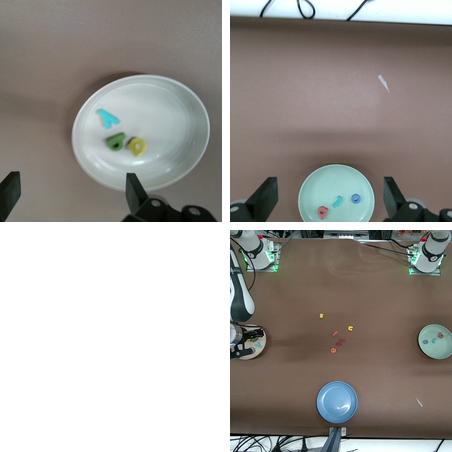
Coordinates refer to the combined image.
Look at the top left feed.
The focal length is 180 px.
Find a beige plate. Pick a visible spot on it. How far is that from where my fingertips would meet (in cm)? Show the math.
Where the fingertips would meet: pixel (74, 176), depth: about 16.4 cm
Beige plate: pixel (160, 104), depth: about 26.3 cm
Forward = object depth - fingertip depth = 26.3 - 16.4 = 9.9 cm
Right of the fingertips: about 11.8 cm
Down from the fingertips: about -7.0 cm
Distance = sqrt(forward^2 + right^2 + down^2) = sqrt(9.9^2 + 11.8^2 + (-7.0)^2) = 16.9 cm
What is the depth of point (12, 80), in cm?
27.3
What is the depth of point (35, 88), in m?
0.275
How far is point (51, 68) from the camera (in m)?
0.261
